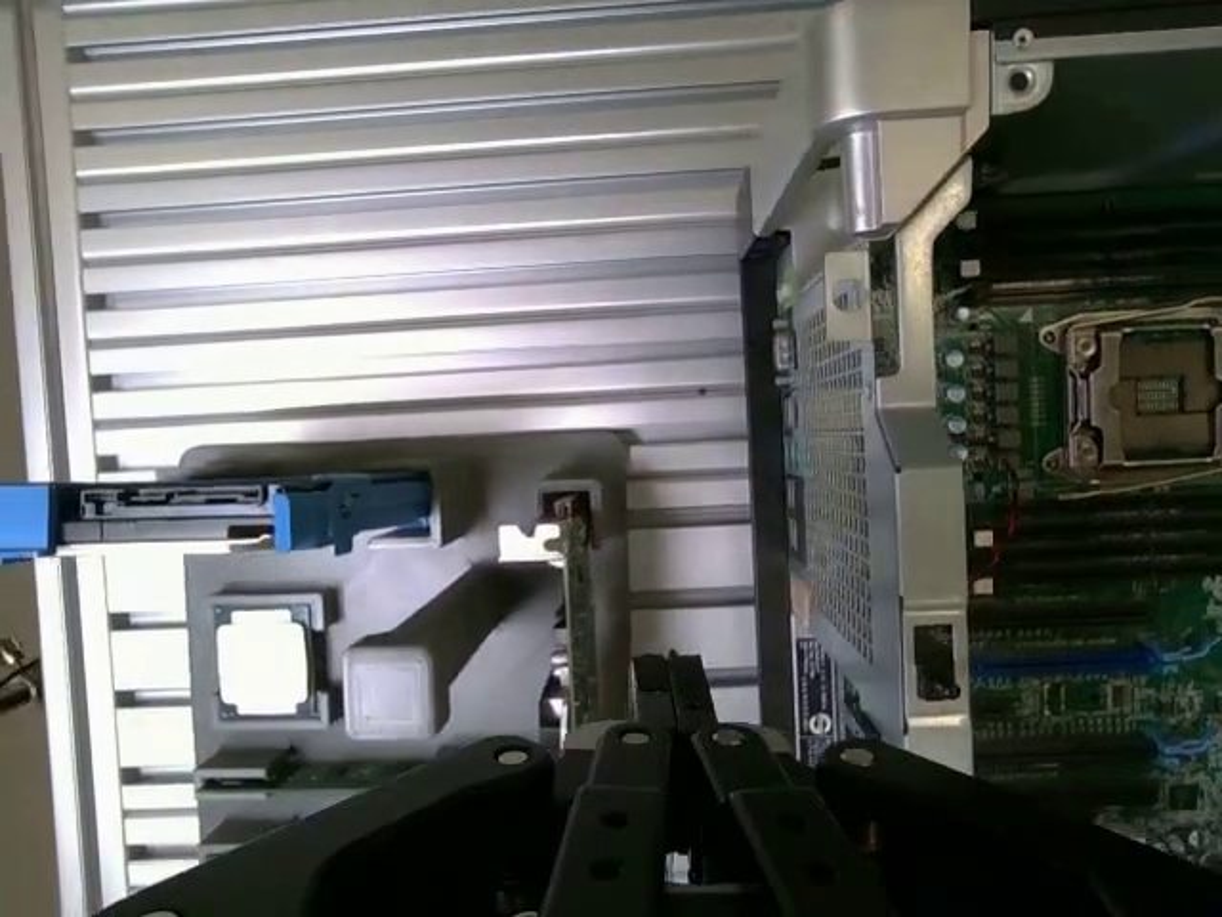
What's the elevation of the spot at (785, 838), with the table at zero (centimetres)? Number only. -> 27.8
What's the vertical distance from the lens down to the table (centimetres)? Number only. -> 35.9
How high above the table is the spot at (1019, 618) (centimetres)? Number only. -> 1.6
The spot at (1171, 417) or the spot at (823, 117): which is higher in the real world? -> spot at (823, 117)
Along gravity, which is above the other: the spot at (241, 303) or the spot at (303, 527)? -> spot at (303, 527)
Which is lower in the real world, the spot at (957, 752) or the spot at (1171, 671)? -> spot at (1171, 671)
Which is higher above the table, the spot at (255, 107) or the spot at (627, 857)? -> spot at (627, 857)
